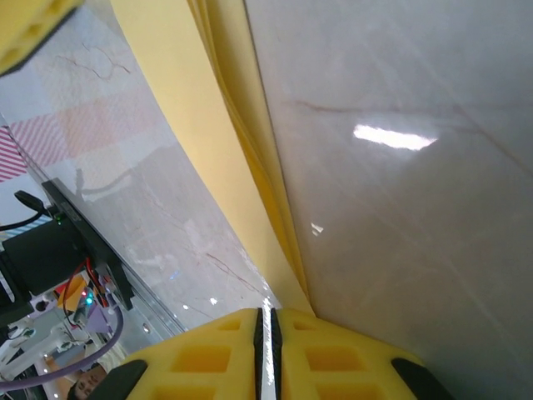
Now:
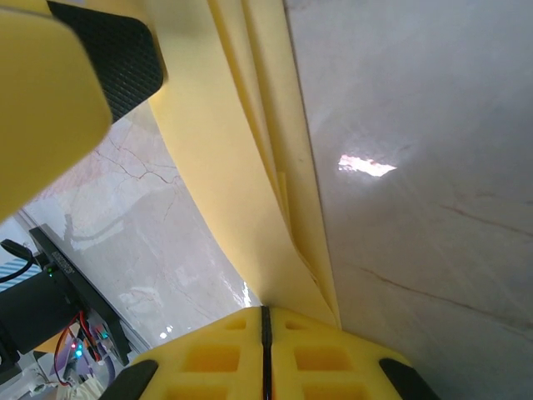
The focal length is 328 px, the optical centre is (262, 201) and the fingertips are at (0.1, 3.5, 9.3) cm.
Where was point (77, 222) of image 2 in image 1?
[86, 175]
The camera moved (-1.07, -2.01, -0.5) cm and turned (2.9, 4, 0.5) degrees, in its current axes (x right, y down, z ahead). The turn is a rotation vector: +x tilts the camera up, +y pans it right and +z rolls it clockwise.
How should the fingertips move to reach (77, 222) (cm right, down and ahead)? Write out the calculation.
In image 1: (86, 175)
Lens distortion: small
Without the rotation = (86, 175) rotated by (-2.9, -4, -0.5) degrees = (56, 193)
Shift in y = 193 - 222 = -29 px
Pixels from centre = 193 - 201 = -8 px
Depth = (focal length * move down - pixels from centre * move ahead) / shift = (328 * (-2.01) - (-8) * (-0.5)) / (-29) = (-659.28 - 4) / (-29) = -663.28 / (-29) = 22.9 cm
Right of the camera: about -13.1 cm
Down from the camera: about 1.5 cm
Offset = (right, down, depth) - fingertips = (-13.1, 1.5, 22.9) - (0.1, 3.5, 9.3) = (-13.2, -2.0, 13.6) cm
Would closing now pinch that exact spot? no
